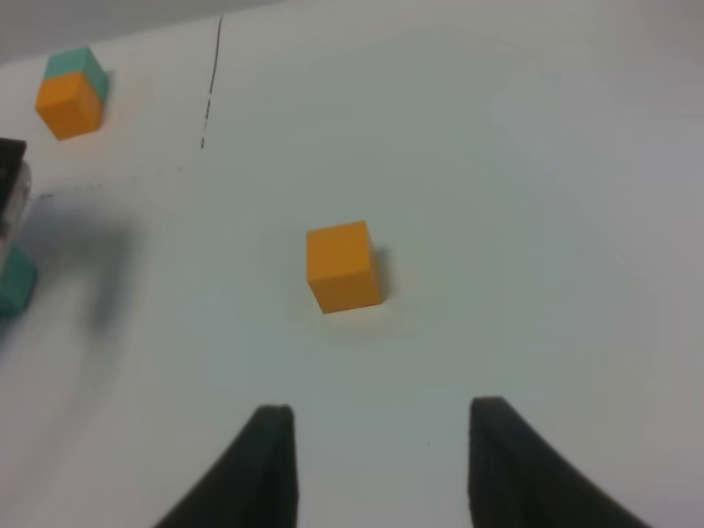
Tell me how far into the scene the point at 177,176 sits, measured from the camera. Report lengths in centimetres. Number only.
55.7

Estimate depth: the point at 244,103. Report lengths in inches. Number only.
23.4

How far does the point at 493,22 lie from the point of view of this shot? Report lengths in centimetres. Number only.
58.3

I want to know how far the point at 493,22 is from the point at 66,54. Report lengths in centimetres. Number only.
39.9

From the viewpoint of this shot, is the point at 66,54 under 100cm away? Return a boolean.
true

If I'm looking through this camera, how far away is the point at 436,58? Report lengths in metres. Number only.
0.571

